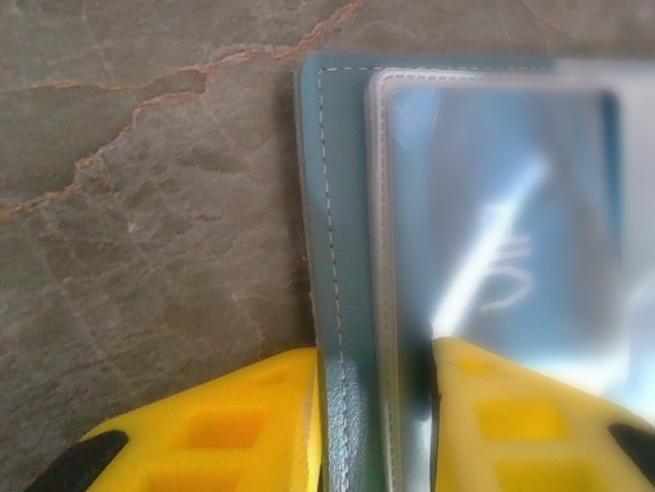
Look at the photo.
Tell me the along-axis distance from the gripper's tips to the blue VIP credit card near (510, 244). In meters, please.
~0.016 metres.
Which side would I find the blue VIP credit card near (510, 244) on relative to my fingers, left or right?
Right.
